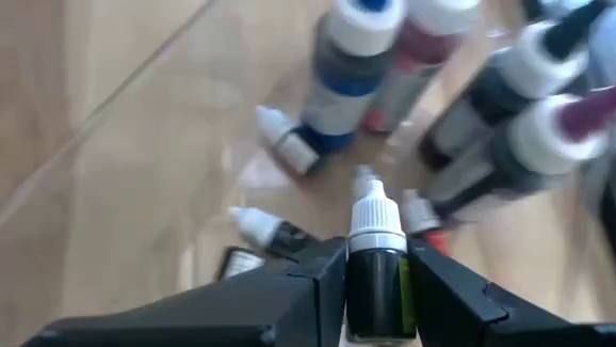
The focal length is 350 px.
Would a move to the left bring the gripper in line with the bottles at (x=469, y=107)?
No
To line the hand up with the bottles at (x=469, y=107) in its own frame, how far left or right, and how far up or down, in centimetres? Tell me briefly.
The gripper should go 4.7 cm right and 3.6 cm up.
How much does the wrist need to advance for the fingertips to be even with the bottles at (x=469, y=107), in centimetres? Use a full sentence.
The forward offset of the bottles at (x=469, y=107) from the gripper's fingertips along the approach axis is 7.3 cm.
